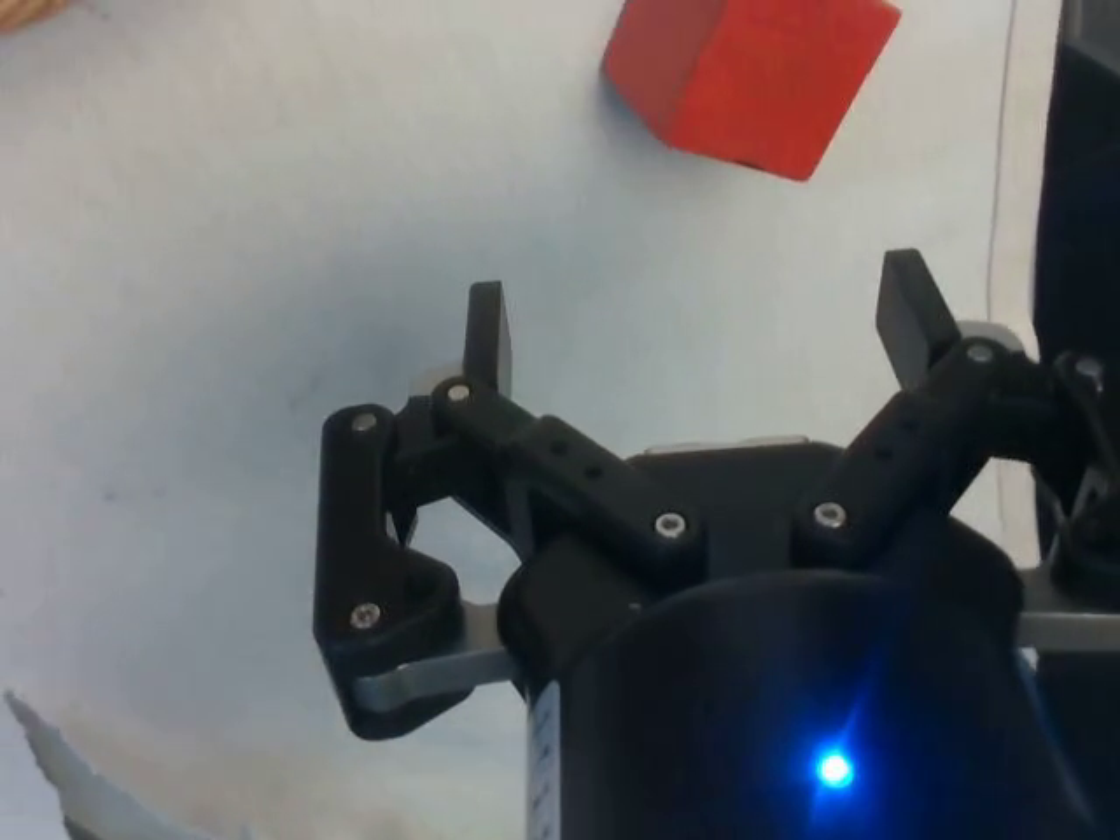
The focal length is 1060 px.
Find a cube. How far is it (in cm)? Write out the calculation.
Location: (753, 79)
Opposite edges: (616, 91), (858, 91)
Size in pixels = 858 - 616 = 242 px
Physical size ≈ 6.4 cm
Distance = focal length * physical size / size in pixels = 1060 * 6.4 / 242 = 28.0 cm
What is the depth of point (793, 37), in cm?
26.3
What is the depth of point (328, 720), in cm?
46.5
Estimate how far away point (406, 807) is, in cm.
52.9
